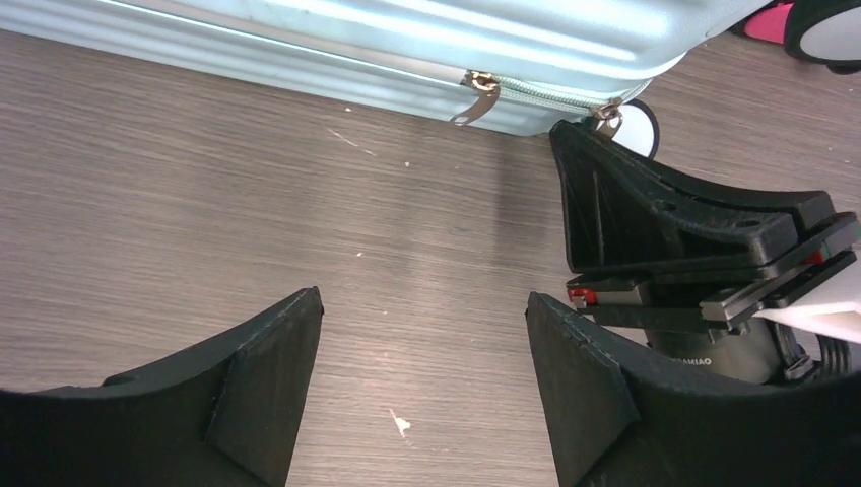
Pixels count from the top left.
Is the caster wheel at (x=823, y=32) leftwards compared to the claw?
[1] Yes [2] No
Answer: 2
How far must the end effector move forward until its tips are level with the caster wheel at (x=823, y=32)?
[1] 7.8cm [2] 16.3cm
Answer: 1
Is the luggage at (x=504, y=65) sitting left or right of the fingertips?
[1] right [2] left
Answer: 1
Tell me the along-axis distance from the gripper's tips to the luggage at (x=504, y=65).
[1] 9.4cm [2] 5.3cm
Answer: 1
